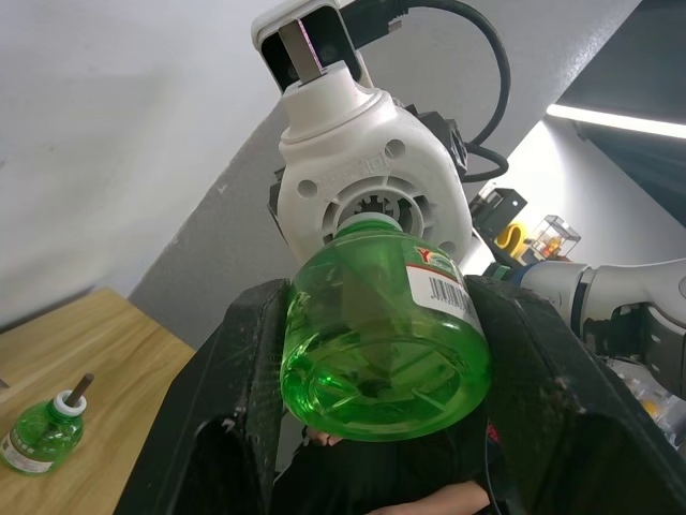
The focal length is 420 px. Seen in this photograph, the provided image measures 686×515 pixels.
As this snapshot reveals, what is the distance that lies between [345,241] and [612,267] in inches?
9.15

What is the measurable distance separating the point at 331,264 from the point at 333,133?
48 millimetres

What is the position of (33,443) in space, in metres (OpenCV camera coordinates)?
(-0.231, 0.140, 0.310)

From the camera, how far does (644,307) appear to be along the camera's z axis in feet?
0.782

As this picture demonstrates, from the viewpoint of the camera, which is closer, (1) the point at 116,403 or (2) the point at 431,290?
(2) the point at 431,290

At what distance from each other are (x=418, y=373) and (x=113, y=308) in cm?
59.5

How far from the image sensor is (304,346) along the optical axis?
80 millimetres

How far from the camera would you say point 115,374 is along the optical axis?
0.471 m

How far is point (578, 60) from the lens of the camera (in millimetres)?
787

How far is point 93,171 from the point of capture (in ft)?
1.286

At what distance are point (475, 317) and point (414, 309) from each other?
0.052ft

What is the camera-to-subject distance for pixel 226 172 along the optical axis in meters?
0.773

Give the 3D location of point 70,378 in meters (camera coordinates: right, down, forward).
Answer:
(-0.279, 0.125, 0.424)

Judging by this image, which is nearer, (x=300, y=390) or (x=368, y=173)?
(x=300, y=390)

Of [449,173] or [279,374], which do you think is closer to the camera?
[279,374]

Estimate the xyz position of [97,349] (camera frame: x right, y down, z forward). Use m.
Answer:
(-0.286, 0.109, 0.484)

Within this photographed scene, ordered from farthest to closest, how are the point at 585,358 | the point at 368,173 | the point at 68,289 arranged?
1. the point at 68,289
2. the point at 368,173
3. the point at 585,358

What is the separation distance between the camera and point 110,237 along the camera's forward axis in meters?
0.545

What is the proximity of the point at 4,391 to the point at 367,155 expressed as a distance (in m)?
0.414

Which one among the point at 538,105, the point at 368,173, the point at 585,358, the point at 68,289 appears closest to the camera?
the point at 585,358

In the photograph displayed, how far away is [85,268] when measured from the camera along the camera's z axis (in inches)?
21.31

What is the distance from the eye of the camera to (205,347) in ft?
0.232
